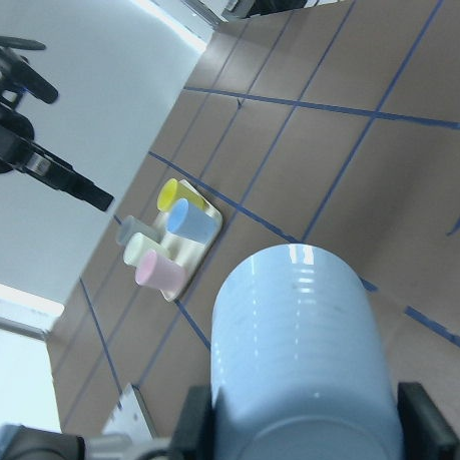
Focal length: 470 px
The maximum extent of the cup @ (158, 273) is roughly 4 in.
